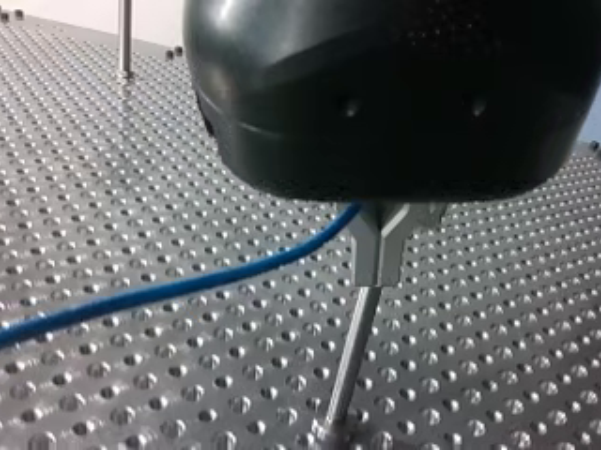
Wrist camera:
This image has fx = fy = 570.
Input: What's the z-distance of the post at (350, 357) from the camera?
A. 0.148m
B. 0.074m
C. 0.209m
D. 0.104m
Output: C
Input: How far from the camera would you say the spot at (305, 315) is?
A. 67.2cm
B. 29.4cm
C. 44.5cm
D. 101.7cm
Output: B
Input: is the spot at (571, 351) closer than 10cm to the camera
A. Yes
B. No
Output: B
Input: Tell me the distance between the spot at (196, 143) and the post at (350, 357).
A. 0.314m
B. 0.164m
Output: A
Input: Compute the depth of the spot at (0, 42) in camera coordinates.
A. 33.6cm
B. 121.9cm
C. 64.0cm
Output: C
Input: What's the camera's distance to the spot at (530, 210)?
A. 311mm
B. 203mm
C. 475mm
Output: C
